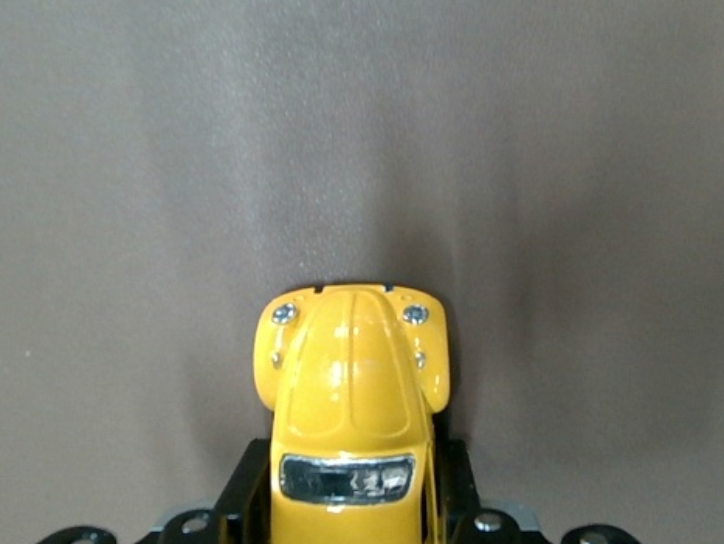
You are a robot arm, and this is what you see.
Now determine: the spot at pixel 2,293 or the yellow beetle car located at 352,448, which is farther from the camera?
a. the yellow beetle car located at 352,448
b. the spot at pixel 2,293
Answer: b
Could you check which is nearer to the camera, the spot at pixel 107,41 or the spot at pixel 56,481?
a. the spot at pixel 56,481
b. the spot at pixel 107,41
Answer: b
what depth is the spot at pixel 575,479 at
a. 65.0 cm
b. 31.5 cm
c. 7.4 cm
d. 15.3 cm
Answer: d
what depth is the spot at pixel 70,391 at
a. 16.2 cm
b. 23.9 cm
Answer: a
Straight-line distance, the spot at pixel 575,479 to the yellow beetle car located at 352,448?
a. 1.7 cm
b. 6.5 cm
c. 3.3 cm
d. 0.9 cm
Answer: b
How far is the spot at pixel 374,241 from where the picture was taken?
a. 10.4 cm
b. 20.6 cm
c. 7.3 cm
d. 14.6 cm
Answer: d
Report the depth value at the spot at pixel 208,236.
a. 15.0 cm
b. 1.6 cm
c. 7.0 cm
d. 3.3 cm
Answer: a
